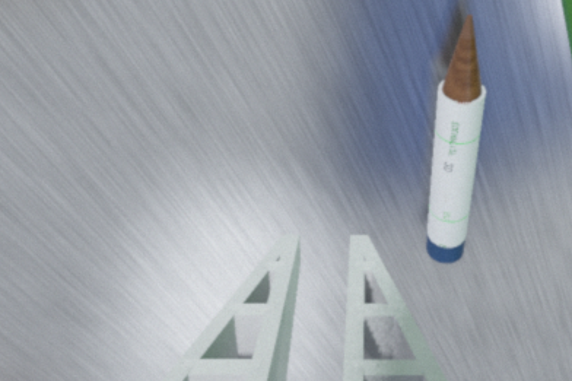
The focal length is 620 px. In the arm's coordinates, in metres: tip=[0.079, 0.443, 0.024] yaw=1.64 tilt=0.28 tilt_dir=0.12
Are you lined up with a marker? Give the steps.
Marker: pixel (455, 149)
Spot straight below the gripper: (334, 39)
Error right in the picture: about 0.047 m
Error up in the picture: about -0.040 m
Picture right, in the arm's axes = (cos(yaw), sin(yaw)) = (cos(1.64), sin(1.64)) = (-0.069, 0.998)
Picture up, in the arm's axes = (-sin(yaw), cos(yaw)) = (-0.998, -0.069)
Move = error right * picture right + error up * picture up = 0.047 * (-0.069, 0.998) + (-0.040) * (-0.998, -0.069) = (0.037, 0.050) m
Goal = tip + move = (0.079, 0.443) + (0.037, 0.050) = (0.116, 0.493) m
Length of the move = sqrt(0.037^2 + 0.050^2) = 0.062 m
Lined up (within 0.02 m)? 0.062 >= 0.02, so no
